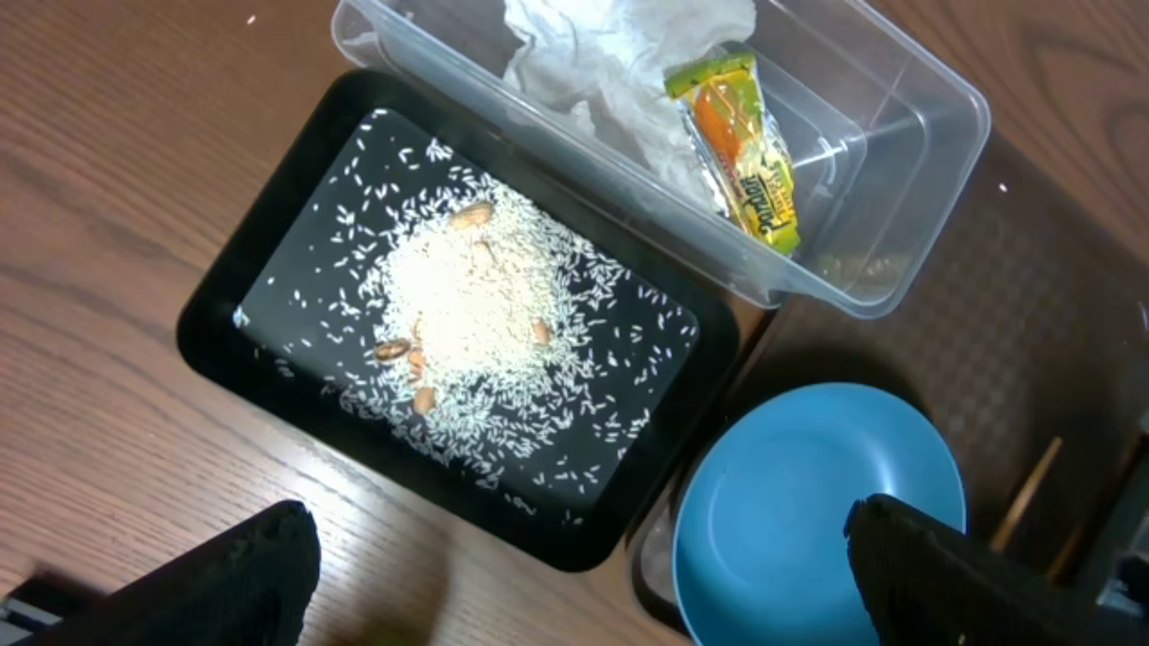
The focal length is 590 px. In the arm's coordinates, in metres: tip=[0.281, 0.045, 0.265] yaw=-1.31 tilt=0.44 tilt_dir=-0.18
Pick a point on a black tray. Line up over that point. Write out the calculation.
Black tray: pixel (228, 357)
Where the gripper would land: (488, 353)
Offset right in the picture ≈ -0.147 m
Offset up in the picture ≈ -0.001 m
Picture right, in the arm's axes = (cos(yaw), sin(yaw)) = (cos(-1.31), sin(-1.31)) = (0.258, -0.966)
Picture up, in the arm's axes = (-sin(yaw), cos(yaw)) = (0.966, 0.258)
Move = offset right × picture right + offset up × picture up = -0.147 × (0.258, -0.966) + (-0.001) × (0.966, 0.258) = (-0.039, 0.142) m
Goal = tip + move = (0.281, 0.045) + (-0.039, 0.142) = (0.242, 0.187) m
Length of the move = √((-0.039)² + 0.142²) = 0.147 m
Lined up already (within 0.02 m)? 0.147 ≥ 0.02, so no
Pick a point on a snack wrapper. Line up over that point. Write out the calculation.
Snack wrapper: pixel (731, 124)
Where the gripper would land: (488, 353)
Offset right in the picture ≈ 0.138 m
Offset up in the picture ≈ 0.137 m
Picture right, in the arm's axes = (cos(yaw), sin(yaw)) = (cos(-1.31), sin(-1.31)) = (0.258, -0.966)
Picture up, in the arm's axes = (-sin(yaw), cos(yaw)) = (0.966, 0.258)
Move = offset right × picture right + offset up × picture up = 0.138 × (0.258, -0.966) + 0.137 × (0.966, 0.258) = (0.168, -0.098) m
Goal = tip + move = (0.281, 0.045) + (0.168, -0.098) = (0.449, -0.053) m
Length of the move = √(0.168² + (-0.098)²) = 0.194 m
Lined up already (within 0.02 m)? 0.194 ≥ 0.02, so no
